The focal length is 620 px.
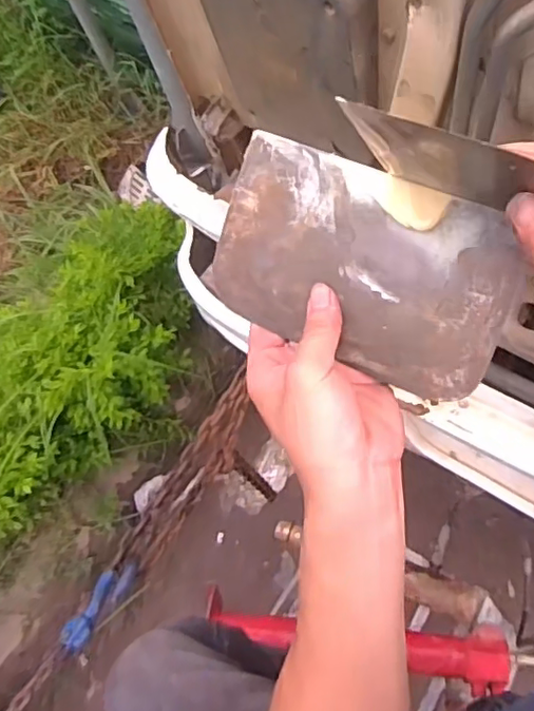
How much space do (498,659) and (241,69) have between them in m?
0.995

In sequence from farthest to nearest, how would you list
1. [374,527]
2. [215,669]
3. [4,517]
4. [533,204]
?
[4,517], [215,669], [374,527], [533,204]

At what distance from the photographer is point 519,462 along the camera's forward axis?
3.800ft

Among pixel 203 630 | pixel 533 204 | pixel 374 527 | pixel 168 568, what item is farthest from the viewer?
pixel 168 568

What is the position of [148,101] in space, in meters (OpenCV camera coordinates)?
(-0.466, -1.058, 2.532)

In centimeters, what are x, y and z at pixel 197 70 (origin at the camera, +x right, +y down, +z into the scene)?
(-10.9, -48.3, 101.2)

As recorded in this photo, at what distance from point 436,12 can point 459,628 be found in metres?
0.978

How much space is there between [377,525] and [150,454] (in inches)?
77.30

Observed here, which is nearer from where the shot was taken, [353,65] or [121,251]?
[353,65]

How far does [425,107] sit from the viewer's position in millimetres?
628

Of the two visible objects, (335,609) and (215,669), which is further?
(215,669)

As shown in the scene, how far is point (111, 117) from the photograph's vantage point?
262.6 centimetres

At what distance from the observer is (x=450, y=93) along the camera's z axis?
0.591 metres

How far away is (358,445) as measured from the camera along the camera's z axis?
0.341 m

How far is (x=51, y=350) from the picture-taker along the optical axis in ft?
6.501

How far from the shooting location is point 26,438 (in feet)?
6.367

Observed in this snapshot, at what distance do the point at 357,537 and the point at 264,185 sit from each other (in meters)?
0.216

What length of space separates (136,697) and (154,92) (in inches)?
89.88

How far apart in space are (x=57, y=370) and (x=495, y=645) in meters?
1.408

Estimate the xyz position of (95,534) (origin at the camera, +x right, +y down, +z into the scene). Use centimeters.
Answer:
(-51.0, 53.6, 219.1)

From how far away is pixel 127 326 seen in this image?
1.946 metres

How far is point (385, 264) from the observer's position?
0.359 m

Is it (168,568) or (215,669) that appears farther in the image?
(168,568)
